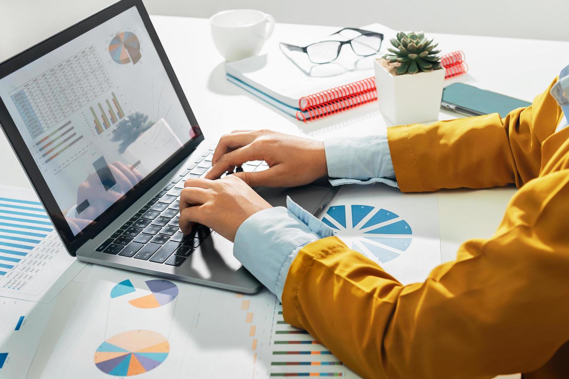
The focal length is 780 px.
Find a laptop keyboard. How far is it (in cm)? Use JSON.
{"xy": [164, 221], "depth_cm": 82.4}
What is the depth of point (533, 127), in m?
0.814
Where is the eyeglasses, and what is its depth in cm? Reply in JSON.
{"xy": [334, 47], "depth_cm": 118.7}
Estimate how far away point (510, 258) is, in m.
0.611
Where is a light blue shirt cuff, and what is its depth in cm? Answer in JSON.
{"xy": [276, 241], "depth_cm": 72.5}
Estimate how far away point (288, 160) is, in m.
0.863
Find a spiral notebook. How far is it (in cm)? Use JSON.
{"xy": [316, 80], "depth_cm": 110.7}
